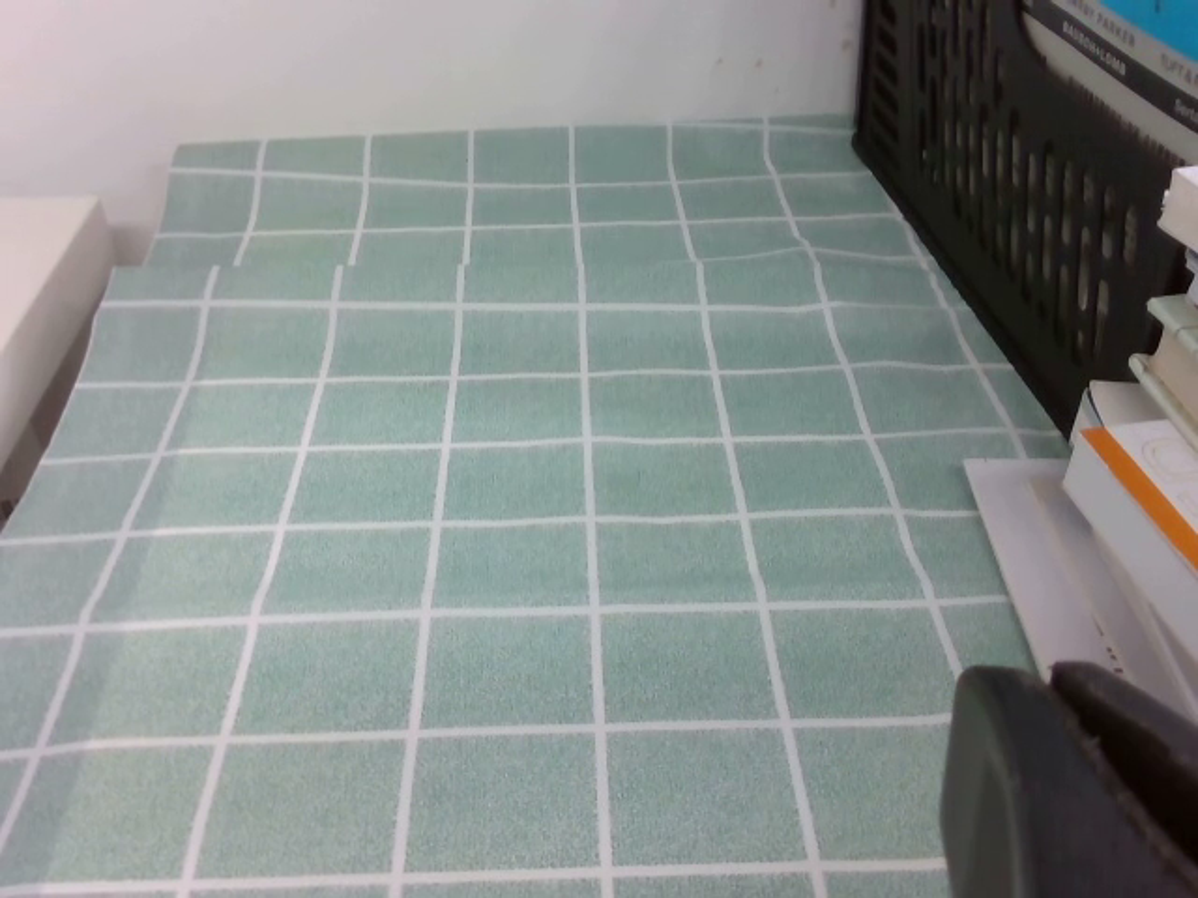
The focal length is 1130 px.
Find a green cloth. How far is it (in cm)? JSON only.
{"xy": [564, 526], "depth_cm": 35.8}
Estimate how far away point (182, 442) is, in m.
0.391
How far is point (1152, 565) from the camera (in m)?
0.271
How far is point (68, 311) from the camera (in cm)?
48.8
